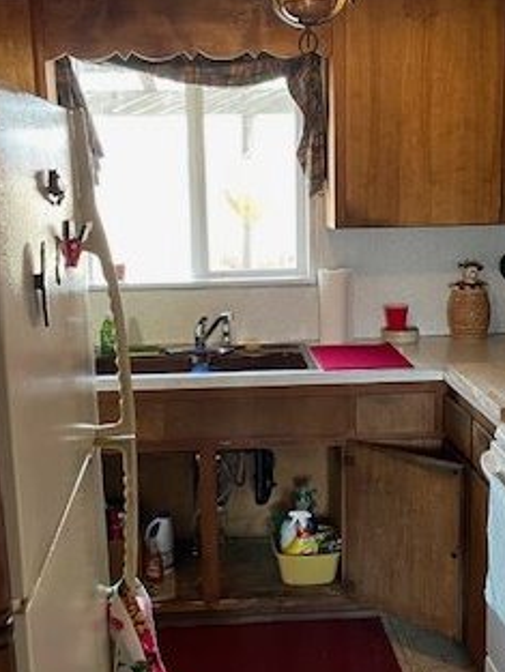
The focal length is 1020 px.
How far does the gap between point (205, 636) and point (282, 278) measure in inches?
55.1

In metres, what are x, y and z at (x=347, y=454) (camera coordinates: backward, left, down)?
(-3.44, -0.32, 0.40)

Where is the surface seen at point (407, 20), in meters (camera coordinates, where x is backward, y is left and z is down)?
(-3.52, -0.52, -1.05)

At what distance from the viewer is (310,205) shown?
13.1 feet

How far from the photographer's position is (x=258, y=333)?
401cm

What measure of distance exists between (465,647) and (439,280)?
4.66 feet

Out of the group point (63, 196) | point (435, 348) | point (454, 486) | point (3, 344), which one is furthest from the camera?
point (435, 348)

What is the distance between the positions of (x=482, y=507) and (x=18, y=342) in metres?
2.14

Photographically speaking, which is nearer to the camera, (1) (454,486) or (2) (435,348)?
(1) (454,486)

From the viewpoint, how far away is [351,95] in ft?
11.6

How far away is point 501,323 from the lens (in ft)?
13.2

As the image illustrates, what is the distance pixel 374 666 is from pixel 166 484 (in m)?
1.16

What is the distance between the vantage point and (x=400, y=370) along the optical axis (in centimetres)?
342

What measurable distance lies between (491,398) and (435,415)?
57cm

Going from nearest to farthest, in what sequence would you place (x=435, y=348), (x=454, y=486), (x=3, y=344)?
(x=3, y=344), (x=454, y=486), (x=435, y=348)

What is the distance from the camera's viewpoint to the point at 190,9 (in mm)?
3498

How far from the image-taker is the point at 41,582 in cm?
122

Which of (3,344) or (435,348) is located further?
(435,348)

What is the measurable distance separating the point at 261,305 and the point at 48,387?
8.81ft

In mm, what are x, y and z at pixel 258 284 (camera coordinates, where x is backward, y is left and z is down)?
(-3994, -25, -195)

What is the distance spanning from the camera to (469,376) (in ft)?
10.4

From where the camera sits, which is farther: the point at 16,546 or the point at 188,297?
the point at 188,297

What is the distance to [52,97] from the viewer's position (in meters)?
3.60
